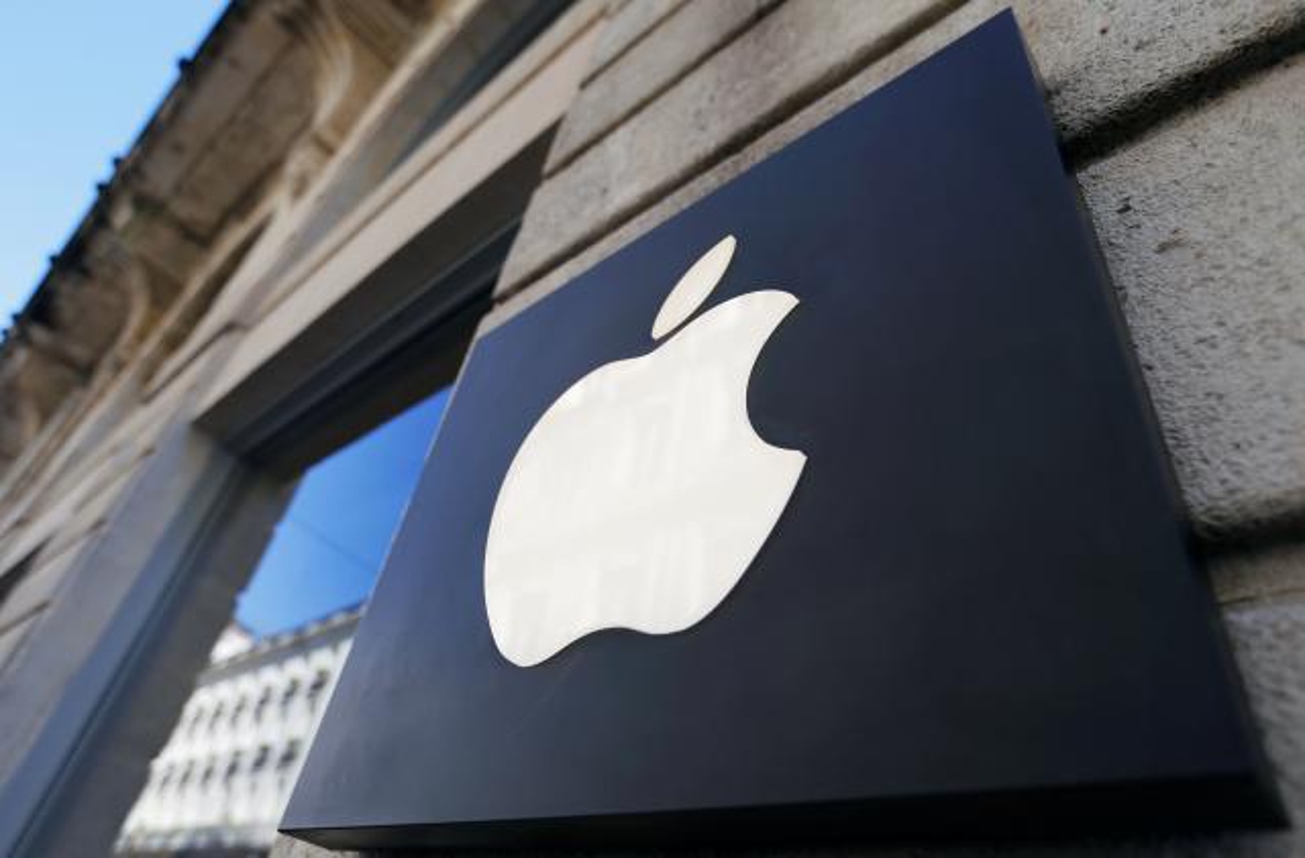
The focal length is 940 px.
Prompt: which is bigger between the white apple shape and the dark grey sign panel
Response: the dark grey sign panel

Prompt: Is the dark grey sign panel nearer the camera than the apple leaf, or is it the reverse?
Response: the dark grey sign panel

